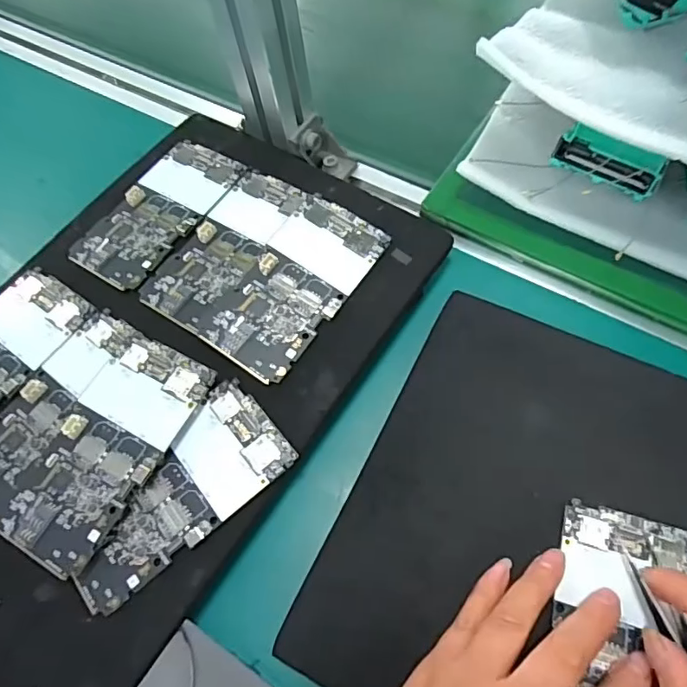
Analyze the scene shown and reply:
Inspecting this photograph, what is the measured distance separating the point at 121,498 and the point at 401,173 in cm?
31.9

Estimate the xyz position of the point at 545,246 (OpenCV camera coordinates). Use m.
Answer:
(0.143, -0.069, 0.367)

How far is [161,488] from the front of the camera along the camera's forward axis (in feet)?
0.965

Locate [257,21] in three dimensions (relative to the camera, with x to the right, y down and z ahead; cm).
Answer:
(-5.3, -19.8, 31.8)

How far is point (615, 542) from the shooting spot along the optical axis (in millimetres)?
276

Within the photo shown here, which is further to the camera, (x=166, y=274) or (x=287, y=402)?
(x=166, y=274)

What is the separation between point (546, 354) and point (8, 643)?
1.147 feet

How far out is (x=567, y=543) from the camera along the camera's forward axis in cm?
27.9

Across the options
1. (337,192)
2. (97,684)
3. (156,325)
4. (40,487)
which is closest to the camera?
(97,684)

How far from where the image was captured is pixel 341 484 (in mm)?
307

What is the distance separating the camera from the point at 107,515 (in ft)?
0.921

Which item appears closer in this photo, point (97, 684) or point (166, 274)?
point (97, 684)

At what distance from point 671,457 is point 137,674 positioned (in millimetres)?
314

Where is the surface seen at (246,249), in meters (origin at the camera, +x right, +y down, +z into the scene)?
(-0.067, -0.065, 0.359)

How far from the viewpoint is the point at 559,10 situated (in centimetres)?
38.5

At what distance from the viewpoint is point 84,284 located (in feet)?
1.175

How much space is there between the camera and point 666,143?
29.4 centimetres

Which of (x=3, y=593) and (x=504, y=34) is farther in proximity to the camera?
(x=504, y=34)

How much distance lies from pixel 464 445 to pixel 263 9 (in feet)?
0.956

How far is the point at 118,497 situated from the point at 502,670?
211mm

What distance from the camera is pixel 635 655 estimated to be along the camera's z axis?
0.822 feet

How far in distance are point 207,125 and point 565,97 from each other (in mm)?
271

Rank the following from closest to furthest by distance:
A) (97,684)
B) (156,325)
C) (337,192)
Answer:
1. (97,684)
2. (156,325)
3. (337,192)
